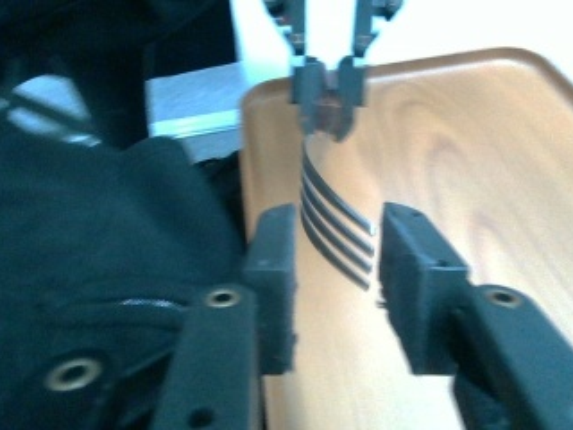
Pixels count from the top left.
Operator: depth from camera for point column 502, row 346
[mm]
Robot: approximately 56 millimetres
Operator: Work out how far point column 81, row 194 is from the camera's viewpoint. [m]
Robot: approximately 0.270 metres
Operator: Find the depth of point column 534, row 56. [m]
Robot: approximately 0.329 metres
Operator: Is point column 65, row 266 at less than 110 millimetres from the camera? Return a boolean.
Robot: false
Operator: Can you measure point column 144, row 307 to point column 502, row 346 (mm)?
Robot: approximately 200 millimetres
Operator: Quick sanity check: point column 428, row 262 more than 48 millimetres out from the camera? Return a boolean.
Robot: true
